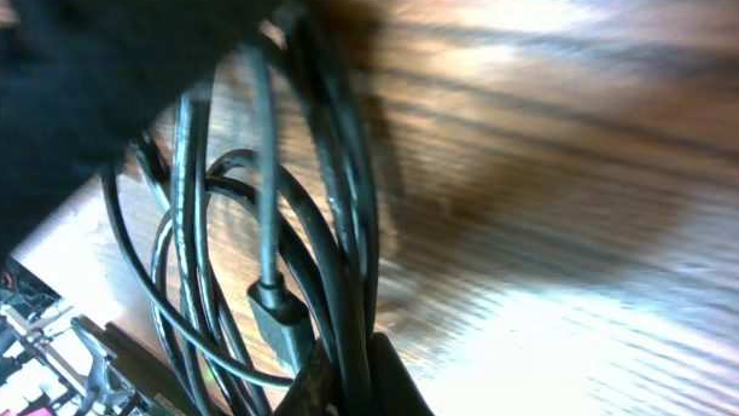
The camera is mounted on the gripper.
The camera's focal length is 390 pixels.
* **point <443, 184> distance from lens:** 0.082 m
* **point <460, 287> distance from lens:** 0.096 m
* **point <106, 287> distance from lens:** 0.336 m
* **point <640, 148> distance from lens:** 0.059 m
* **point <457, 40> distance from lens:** 0.065 m
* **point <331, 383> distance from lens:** 0.068 m
